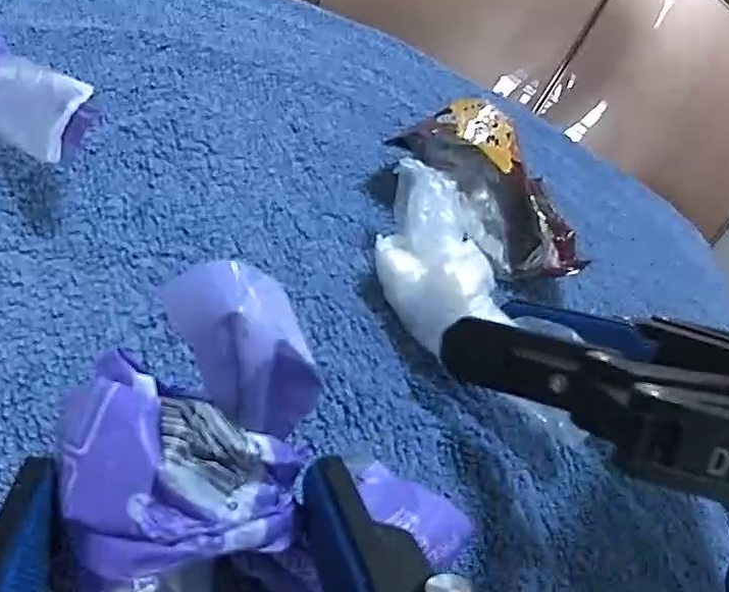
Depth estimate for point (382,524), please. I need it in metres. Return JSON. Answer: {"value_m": 0.097}
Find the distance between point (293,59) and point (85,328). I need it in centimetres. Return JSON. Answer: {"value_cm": 22.9}
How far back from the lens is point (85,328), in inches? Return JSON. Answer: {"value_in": 5.8}
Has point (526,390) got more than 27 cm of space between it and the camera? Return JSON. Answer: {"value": false}
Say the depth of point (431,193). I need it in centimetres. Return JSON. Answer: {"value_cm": 21.4}
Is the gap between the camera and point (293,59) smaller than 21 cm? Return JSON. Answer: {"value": false}
